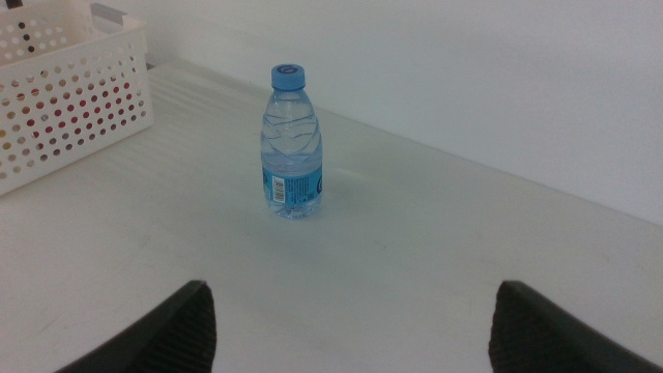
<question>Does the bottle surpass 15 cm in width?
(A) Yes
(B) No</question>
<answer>B</answer>
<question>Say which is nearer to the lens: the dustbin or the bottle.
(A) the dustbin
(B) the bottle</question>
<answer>B</answer>
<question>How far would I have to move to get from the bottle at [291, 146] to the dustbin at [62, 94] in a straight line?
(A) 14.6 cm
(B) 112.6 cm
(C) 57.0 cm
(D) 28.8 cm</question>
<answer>D</answer>
